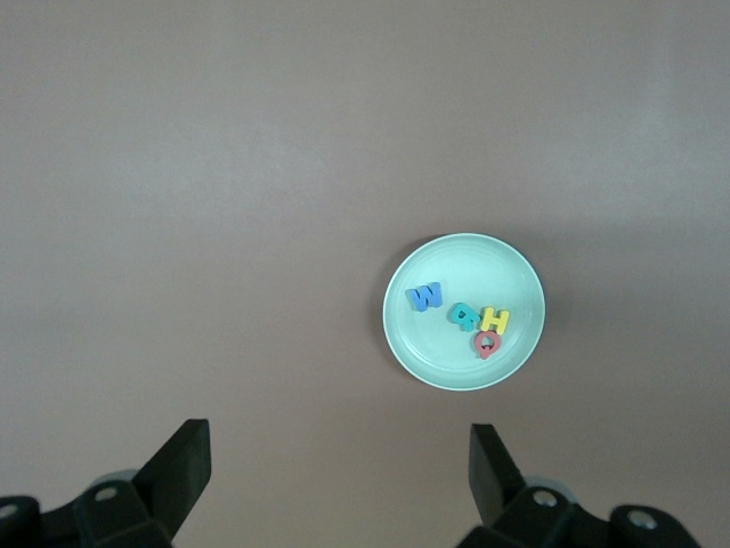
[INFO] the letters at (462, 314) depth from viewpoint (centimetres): 57
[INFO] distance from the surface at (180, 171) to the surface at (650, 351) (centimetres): 65
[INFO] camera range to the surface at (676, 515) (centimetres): 62
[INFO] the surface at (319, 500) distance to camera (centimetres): 62
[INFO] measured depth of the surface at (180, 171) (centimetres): 55
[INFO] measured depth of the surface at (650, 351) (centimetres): 58
